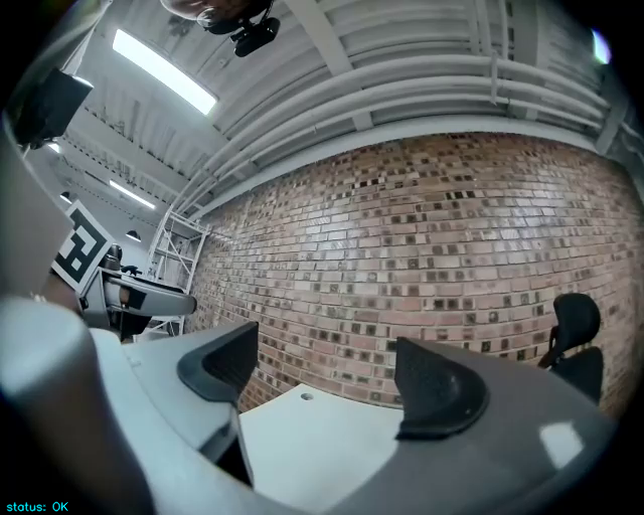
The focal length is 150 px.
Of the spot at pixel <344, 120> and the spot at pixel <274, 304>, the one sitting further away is the spot at pixel <344, 120>.
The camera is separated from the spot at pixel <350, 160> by 102 centimetres.
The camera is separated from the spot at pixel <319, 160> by 119 centimetres.
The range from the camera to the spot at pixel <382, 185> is 83 centimetres.
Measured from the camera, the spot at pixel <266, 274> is 100 centimetres away.
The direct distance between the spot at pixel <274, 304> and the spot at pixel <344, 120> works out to 171 centimetres.
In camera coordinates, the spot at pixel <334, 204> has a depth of 94 centimetres.
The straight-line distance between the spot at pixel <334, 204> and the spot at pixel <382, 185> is 32 centimetres.
